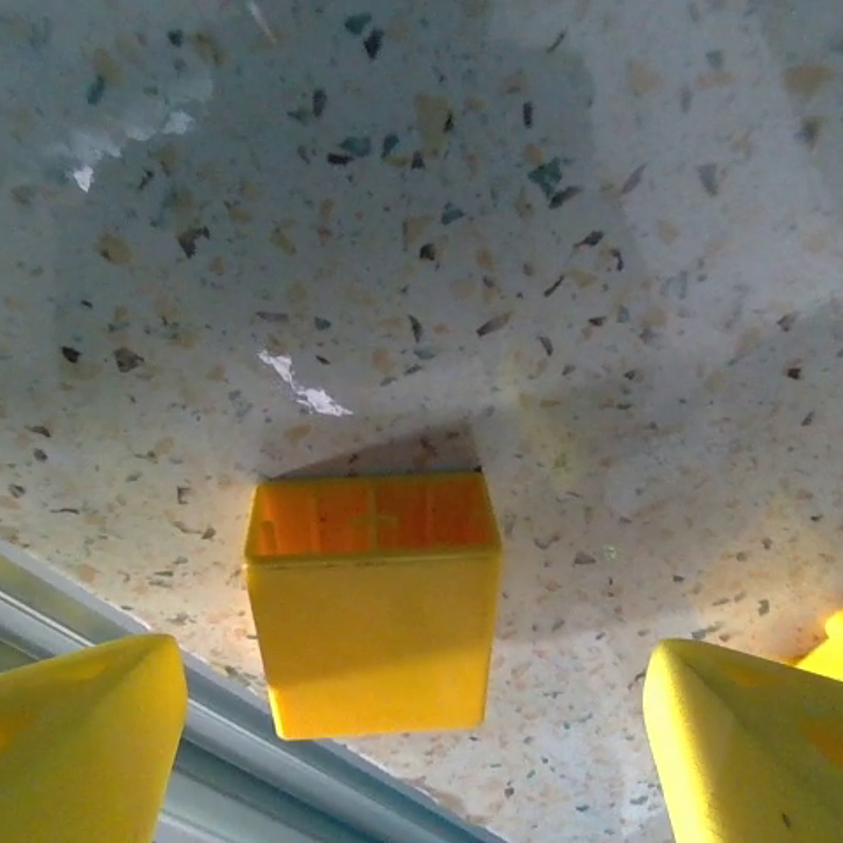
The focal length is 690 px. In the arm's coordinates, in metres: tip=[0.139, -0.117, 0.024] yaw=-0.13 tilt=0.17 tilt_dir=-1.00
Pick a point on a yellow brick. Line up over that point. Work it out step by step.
Yellow brick: pixel (374, 598)
Where the gripper would land: (411, 657)
Error right in the picture ~ -0.005 m
Error up in the picture ~ 0.013 m
Picture right, in the arm's axes = (cos(yaw), sin(yaw)) = (cos(-0.13), sin(-0.13)) = (0.992, -0.130)
Picture up, in the arm's axes = (-sin(yaw), cos(yaw)) = (0.130, 0.992)
Move = error right * picture right + error up * picture up = -0.005 * (0.992, -0.130) + 0.013 * (0.130, 0.992) = (-0.003, 0.014) m
Goal = tip + move = (0.139, -0.117) + (-0.003, 0.014) = (0.136, -0.103) m
Distance to move = sqrt((-0.003)**2 + 0.014**2) = 0.014 m
Already lined up (within 0.02 m)? 0.014 < 0.02, so yes
